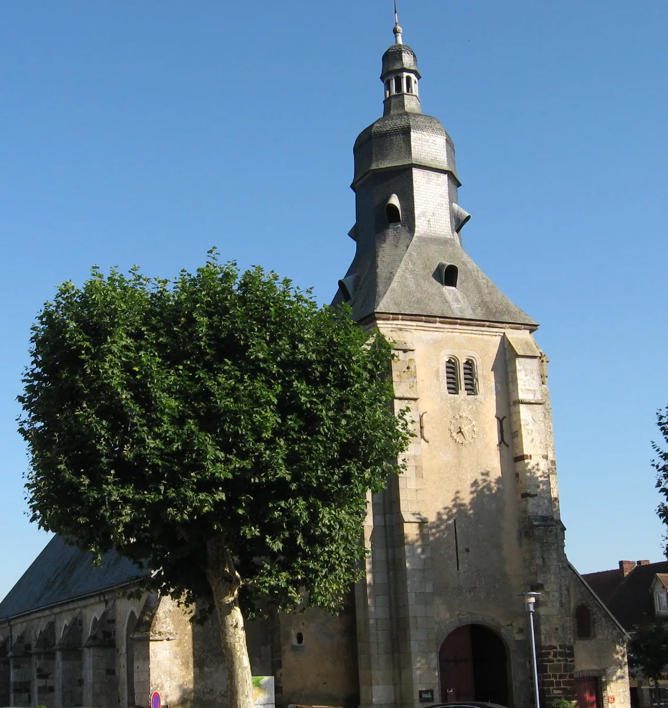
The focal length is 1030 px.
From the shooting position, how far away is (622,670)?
107 feet

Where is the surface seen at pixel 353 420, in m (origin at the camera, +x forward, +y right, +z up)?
(23.39, 0.43, -1.51)

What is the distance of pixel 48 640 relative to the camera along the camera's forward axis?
4138 cm

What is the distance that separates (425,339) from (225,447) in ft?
35.8

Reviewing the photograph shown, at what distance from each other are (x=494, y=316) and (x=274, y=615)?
11.4m

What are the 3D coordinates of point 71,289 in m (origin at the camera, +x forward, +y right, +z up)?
(23.10, -5.88, 1.46)

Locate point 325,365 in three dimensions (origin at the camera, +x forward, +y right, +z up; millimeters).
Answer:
(23880, -187, -273)

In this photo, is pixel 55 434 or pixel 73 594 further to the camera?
pixel 73 594

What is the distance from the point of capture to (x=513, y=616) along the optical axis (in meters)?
30.0

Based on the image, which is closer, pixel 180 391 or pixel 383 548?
pixel 180 391

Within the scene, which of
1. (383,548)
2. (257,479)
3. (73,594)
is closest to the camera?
(257,479)

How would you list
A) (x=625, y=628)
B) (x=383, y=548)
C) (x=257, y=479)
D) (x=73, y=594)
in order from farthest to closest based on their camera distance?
(x=625, y=628) > (x=73, y=594) > (x=383, y=548) > (x=257, y=479)

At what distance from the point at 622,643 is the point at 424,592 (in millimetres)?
8308

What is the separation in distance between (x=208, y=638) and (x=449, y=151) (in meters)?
17.4

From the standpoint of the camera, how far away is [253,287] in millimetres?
23869

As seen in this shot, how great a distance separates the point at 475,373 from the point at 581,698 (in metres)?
10.5

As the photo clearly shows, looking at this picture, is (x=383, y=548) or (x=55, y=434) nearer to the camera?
(x=55, y=434)

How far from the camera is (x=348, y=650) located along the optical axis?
29.8 metres

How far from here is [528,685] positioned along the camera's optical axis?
1157 inches

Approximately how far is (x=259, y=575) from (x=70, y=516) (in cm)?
430

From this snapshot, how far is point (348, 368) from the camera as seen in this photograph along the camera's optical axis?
23956 mm

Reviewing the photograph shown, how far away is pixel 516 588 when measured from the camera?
3027 centimetres

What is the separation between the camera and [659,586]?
183ft
